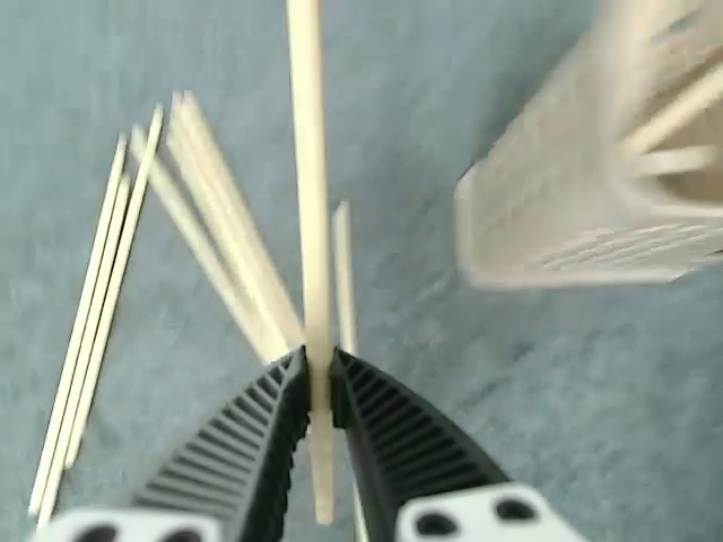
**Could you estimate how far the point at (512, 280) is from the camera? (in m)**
approx. 0.271 m

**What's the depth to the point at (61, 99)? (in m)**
approx. 0.289 m

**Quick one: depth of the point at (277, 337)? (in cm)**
approx. 27.4 cm

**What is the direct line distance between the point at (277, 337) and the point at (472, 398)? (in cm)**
approx. 10.9 cm

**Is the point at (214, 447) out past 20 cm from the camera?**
no

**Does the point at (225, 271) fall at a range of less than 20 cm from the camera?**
no

